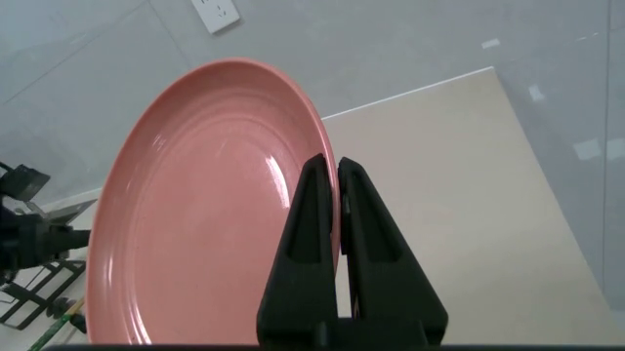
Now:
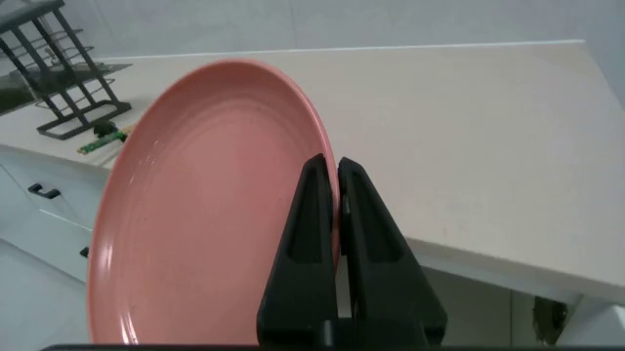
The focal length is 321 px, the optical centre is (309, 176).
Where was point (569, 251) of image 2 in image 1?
out of view
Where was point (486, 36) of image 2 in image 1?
[403, 85]
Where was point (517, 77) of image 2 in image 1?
[435, 133]
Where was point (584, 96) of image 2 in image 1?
[500, 145]
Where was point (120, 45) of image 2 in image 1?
[84, 182]
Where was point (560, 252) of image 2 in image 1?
out of view
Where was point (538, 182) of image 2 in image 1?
[458, 303]
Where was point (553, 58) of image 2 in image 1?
[468, 95]
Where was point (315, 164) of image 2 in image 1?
on the gripper
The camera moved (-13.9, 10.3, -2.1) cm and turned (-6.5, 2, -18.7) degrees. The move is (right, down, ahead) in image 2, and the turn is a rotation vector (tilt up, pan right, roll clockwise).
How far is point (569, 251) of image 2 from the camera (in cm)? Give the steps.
Same point in image 1: out of view, so can't triangulate
Depth ≈ 23.7 cm
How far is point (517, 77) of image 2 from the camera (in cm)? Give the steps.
Same point in image 1: (435, 133)
Lens distortion: small
With the camera's turn undone = (435, 133) rotated by (6.5, -2, 18.7) degrees = (437, 138)
Disparity in x = 437 - 517 = -80 px
Pixels from centre = 437 - 309 = 128 px
Depth = (focal length * move right - pixels from centre * move ahead) / disparity = (321 * (-13.9) - 128 * (-2.1)) / (-80) = (-4461.9 - (-268.8)) / (-80) = -4193.1 / (-80) = 52.4 cm
